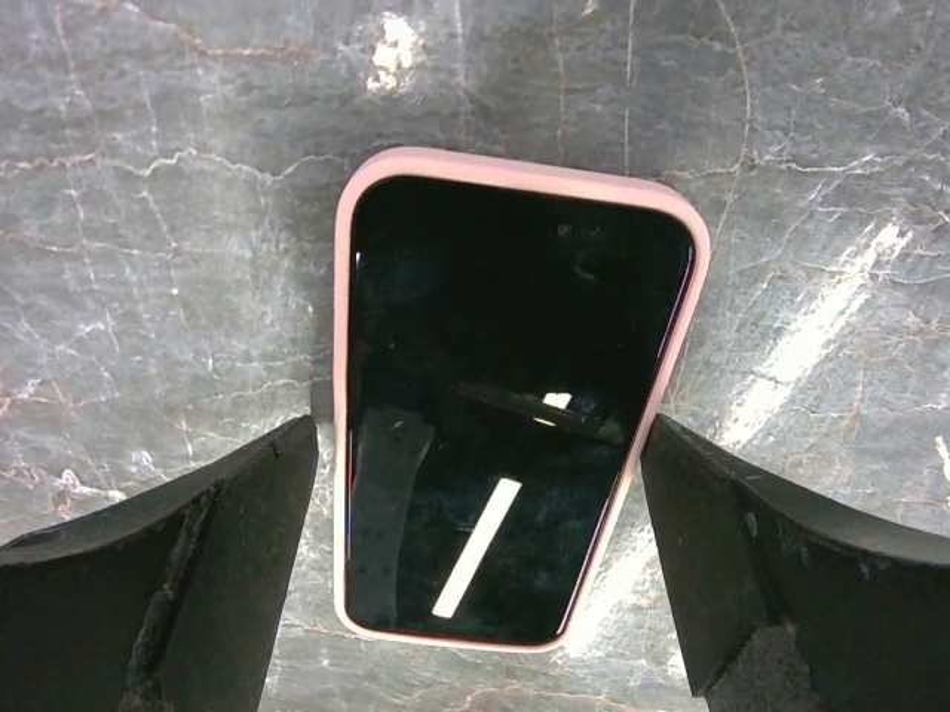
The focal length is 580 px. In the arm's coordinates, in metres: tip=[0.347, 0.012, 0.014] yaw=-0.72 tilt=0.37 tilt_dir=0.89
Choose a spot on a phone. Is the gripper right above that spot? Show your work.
Phone: pixel (512, 386)
Spot straight below the gripper: (476, 430)
Offset right in the picture: about 0.008 m
Offset up in the picture: about 0.018 m
Picture right, in the arm's axes = (cos(yaw), sin(yaw)) = (cos(-0.72), sin(-0.72)) = (0.752, -0.659)
Picture up, in the arm's axes = (-sin(yaw), cos(yaw)) = (0.659, 0.752)
Move = offset right * picture right + offset up * picture up = 0.008 * (0.752, -0.659) + 0.018 * (0.659, 0.752) = (0.018, 0.008) m
New position = tip + move = (0.347, 0.012) + (0.018, 0.008) = (0.365, 0.020) m
Distance to move = sqrt(0.018^2 + 0.008^2) = 0.01970 m
Lined up (within 0.02 m)? 0.01970 < 0.02, so yes
